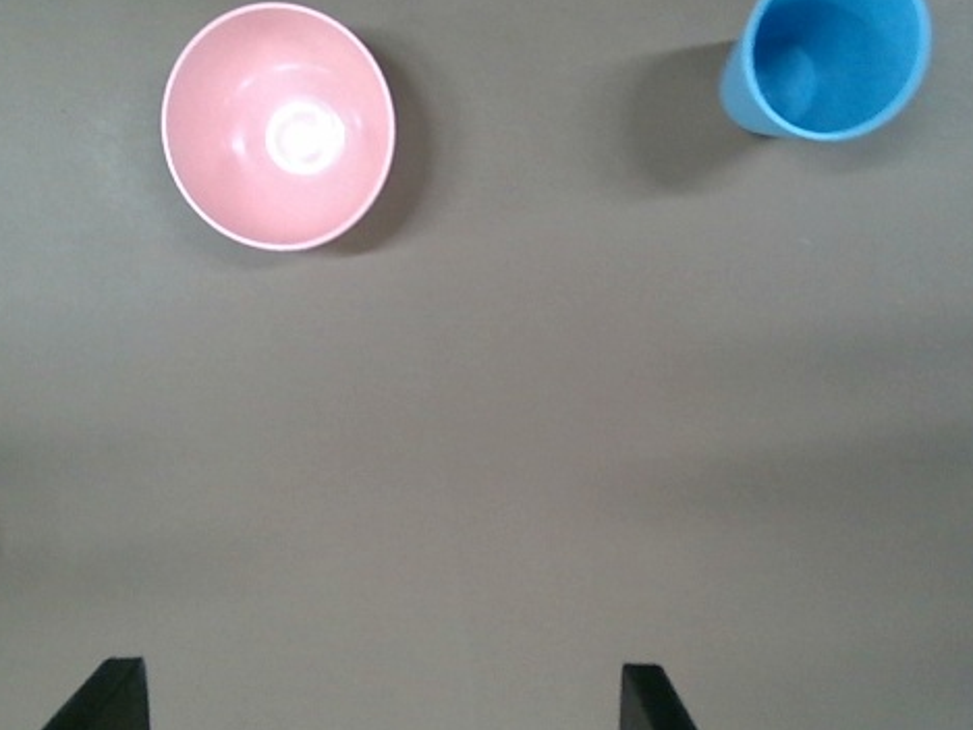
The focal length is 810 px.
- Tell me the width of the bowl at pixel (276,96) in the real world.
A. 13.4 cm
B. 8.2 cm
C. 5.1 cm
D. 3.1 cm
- A
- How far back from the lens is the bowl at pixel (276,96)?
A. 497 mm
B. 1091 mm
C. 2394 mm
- A
